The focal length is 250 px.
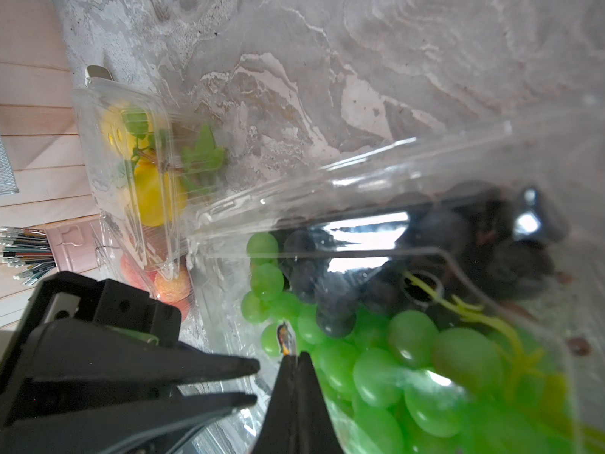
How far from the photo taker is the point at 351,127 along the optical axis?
0.136 m

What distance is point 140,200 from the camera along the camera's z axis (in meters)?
0.225

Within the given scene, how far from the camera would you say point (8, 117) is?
49.5 cm

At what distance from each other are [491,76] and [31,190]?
2.658 feet

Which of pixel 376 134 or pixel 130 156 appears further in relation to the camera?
pixel 130 156

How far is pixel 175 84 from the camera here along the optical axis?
245 mm

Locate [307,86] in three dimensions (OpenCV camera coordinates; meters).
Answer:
(0.003, -0.076, 0.147)

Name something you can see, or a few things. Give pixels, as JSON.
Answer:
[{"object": "grape box", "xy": [365, 229]}]

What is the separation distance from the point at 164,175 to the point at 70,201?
58.0 centimetres

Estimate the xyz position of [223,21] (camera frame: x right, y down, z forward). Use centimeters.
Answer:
(-5.7, -13.8, 18.0)

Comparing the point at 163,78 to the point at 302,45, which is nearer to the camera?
the point at 302,45

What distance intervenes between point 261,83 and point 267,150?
0.041 m

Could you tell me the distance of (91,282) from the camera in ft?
0.405

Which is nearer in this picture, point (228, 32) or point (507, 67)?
point (507, 67)

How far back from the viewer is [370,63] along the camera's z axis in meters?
0.121

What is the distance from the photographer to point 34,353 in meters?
0.081

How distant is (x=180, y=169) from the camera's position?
22.8cm

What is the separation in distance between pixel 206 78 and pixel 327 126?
0.131 m
